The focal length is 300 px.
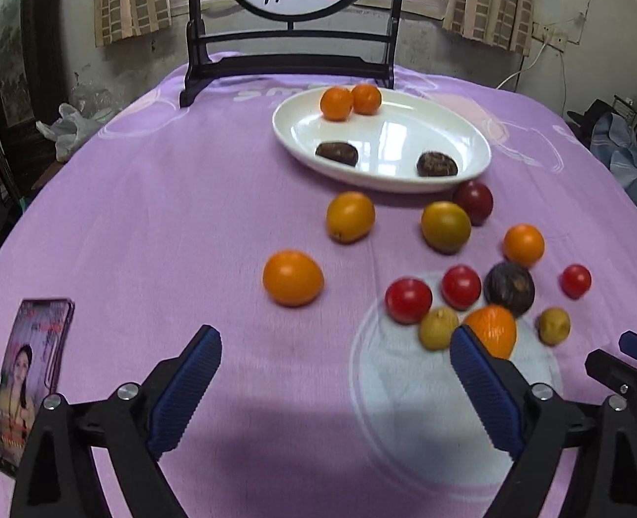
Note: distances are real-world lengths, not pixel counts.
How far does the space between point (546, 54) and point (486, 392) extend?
139.7 cm

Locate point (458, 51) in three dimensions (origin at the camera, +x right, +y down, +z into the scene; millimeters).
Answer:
(518, -780, 851)

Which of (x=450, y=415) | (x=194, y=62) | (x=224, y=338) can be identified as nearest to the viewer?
(x=450, y=415)

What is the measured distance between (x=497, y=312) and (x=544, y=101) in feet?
4.423

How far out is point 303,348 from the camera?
0.589ft

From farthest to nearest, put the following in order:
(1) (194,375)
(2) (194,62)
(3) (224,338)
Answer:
(2) (194,62)
(3) (224,338)
(1) (194,375)

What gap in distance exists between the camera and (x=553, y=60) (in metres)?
0.760

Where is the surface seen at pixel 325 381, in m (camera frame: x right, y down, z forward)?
(0.003, 0.071, 0.166)

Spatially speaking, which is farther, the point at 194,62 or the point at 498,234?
the point at 194,62

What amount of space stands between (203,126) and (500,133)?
43.5cm

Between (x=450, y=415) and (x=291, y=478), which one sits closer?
(x=291, y=478)

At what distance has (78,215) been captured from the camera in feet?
0.806

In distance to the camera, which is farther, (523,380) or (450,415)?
(450,415)

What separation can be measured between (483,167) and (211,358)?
0.931 feet

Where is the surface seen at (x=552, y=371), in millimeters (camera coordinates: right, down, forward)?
(168, 85, 160)

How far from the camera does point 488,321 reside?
15.1 centimetres

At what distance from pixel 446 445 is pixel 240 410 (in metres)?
0.118

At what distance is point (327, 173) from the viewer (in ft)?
0.853

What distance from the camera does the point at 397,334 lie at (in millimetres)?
186

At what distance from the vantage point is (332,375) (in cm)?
16.9

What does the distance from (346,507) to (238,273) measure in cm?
16.7

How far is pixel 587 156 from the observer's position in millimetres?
377

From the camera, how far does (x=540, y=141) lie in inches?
14.97
